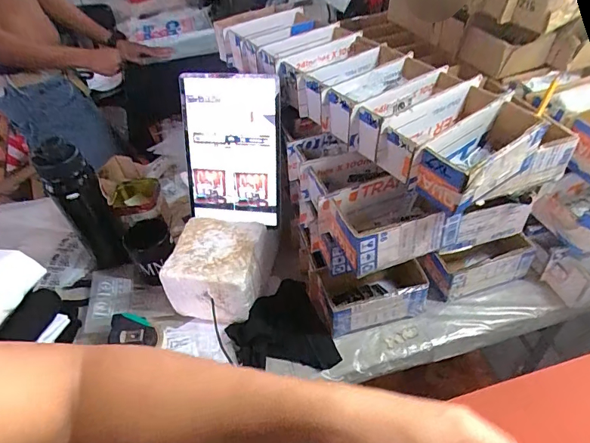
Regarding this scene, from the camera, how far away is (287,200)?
2.513ft

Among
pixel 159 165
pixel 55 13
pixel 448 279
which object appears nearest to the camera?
pixel 448 279

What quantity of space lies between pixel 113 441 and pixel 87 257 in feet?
2.037

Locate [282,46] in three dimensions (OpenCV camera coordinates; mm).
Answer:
(-23, -324, 780)

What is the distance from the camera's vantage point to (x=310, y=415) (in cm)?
29.4

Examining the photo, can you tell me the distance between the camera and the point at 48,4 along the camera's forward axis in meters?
1.532

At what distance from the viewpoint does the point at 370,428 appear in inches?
11.04

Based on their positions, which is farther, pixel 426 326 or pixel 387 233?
pixel 426 326

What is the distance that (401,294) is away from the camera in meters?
0.628

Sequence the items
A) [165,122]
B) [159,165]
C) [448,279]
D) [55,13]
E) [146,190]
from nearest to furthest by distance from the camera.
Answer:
1. [448,279]
2. [146,190]
3. [159,165]
4. [165,122]
5. [55,13]

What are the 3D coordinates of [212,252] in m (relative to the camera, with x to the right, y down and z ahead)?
(-0.133, 0.050, 0.677)

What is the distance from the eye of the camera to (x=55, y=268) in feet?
2.678

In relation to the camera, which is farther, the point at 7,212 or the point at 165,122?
the point at 165,122

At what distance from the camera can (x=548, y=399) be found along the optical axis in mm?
434

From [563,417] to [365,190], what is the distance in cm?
33.5

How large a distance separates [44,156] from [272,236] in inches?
15.11

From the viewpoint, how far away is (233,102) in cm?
68.0

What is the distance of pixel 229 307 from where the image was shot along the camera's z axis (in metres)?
0.674

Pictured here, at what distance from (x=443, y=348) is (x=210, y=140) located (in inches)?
19.93

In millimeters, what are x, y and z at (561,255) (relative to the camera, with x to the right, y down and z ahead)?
(423, 53, 667)

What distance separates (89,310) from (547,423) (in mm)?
686

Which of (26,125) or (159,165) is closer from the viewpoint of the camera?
(159,165)

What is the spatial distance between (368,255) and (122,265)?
526mm
